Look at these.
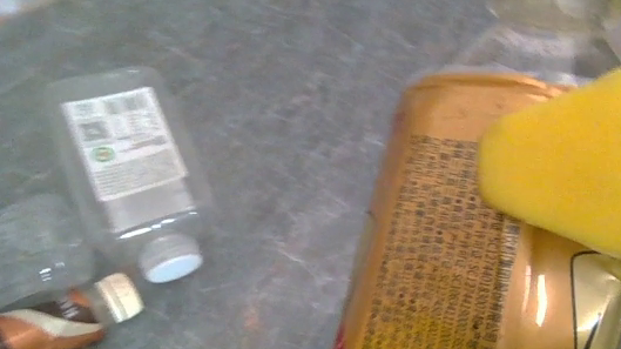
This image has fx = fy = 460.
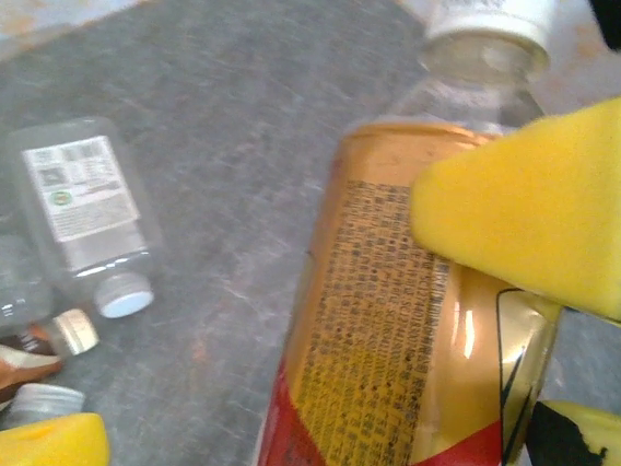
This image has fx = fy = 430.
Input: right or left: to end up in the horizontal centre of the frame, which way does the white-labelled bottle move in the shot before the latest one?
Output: Right
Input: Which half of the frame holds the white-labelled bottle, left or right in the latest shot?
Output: Left
